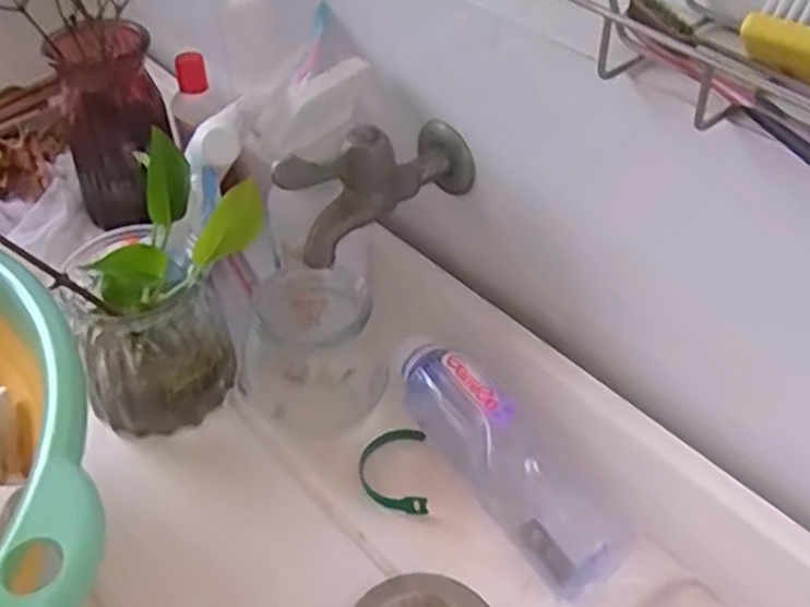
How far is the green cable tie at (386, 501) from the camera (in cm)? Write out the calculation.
Edge pixels: (403, 428), (404, 513)
Real size ≈ 5.2 cm
Size in pixels = sqrt((404 - 403)^2 + (513 - 428)^2) = 85 px
Focal length ≈ 820 px
Distance = focal length * real size / size in pixels = 820 * 5.2 / 85 = 50.2 cm
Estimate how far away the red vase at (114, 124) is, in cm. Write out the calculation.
Edge pixels: (90, 21), (140, 223)
Real size ≈ 16.9 cm
Size in pixels = sqrt((140 - 90)^2 + (223 - 21)^2) = 208 px
Distance = focal length * real size / size in pixels = 820 * 16.9 / 208 = 66.6 cm
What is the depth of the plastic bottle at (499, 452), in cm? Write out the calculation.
Edge pixels: (405, 341), (604, 577)
Real size ≈ 18.3 cm
Size in pixels = sqrt((604 - 405)^2 + (577 - 341)^2) = 309 px
Distance = focal length * real size / size in pixels = 820 * 18.3 / 309 = 48.6 cm
